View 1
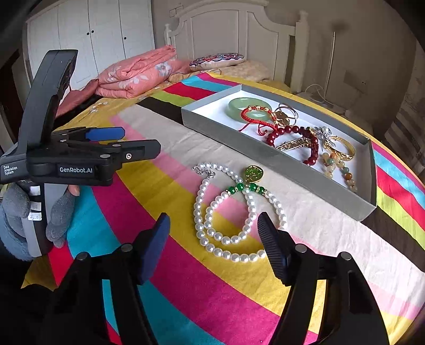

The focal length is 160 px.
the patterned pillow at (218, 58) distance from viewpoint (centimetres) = 81
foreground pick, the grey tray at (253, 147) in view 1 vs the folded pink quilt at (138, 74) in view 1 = grey tray
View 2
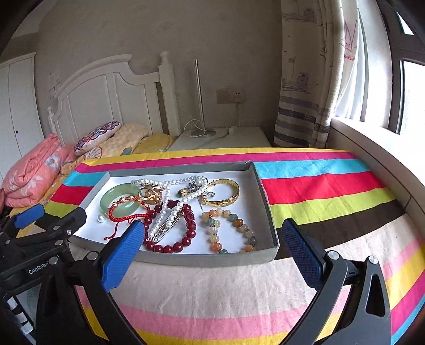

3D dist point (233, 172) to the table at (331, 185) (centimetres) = 19
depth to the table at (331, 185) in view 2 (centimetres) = 25
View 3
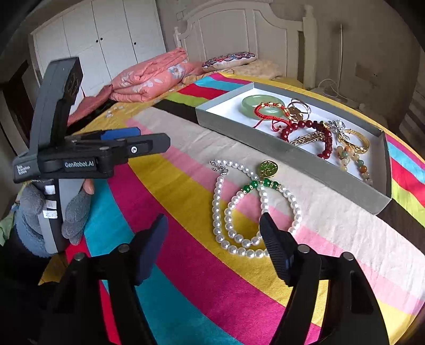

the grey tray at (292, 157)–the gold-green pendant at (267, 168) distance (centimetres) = 3
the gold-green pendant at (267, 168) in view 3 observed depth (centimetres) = 17
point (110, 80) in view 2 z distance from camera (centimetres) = 86
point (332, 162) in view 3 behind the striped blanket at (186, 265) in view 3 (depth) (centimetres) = 5
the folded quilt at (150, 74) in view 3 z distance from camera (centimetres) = 87
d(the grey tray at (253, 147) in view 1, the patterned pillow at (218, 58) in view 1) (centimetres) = 92
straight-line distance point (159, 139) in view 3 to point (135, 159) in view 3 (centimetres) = 12
